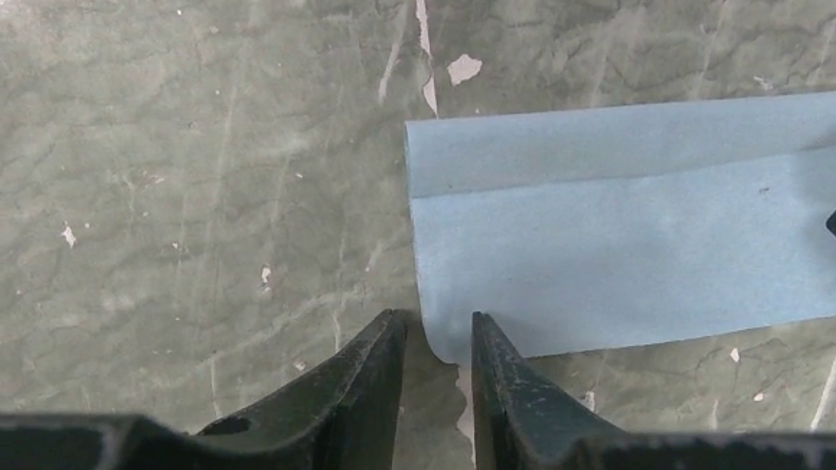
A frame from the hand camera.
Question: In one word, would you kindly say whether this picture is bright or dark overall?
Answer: Bright

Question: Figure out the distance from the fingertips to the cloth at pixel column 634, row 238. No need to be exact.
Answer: about 54 mm

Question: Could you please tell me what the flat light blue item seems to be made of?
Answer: It seems to be made of fabric.

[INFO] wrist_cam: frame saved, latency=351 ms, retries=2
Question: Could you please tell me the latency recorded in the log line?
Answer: The recorded latency is 351 ms.

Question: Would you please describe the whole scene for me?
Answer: A light blue piece of folded cloth lies on a worn, grey-green surface with scratches and pale chipped spots. Two dark gripper fingers reach in from the bottom edge, near the cloth's lower left corner. A small part of something dark is also visible at the right edge.

